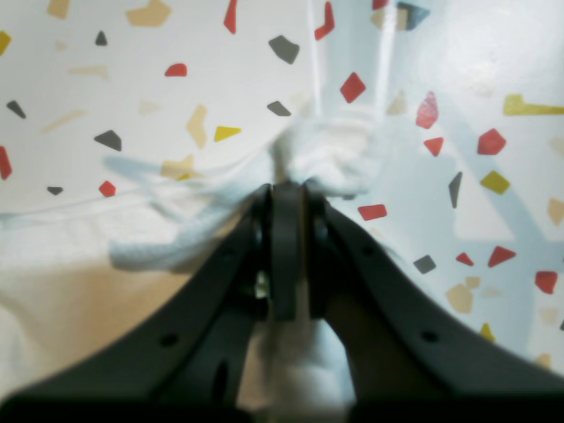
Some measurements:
(1) Camera-to-spot at pixel (376, 281) range in centimetres?
Solution: about 6.9 cm
(2) Are the camera and the spot at pixel (390, 327) less than 4 cm apart? Yes or no?
Solution: no
(3) how far away is the spot at pixel (417, 299) from the camera in this shot
I need it in centimetres.
Solution: about 6.5 cm
(4) Is the separation between the spot at pixel (383, 281) and the camera under 17 cm? Yes or no?
Solution: yes
(5) What is the depth value of the spot at pixel (411, 302) in centimetres?
Solution: about 6.3 cm
(6) Using depth, how far is the spot at pixel (390, 327) from the spot at pixel (383, 281) in centimetres?
Solution: about 1.3 cm
(7) Distance from the spot at pixel (376, 281) to the spot at pixel (184, 306) in centimetres?
Solution: about 4.1 cm
(8) depth of the spot at pixel (184, 306)
I need it in centimetres.
Solution: about 6.7 cm
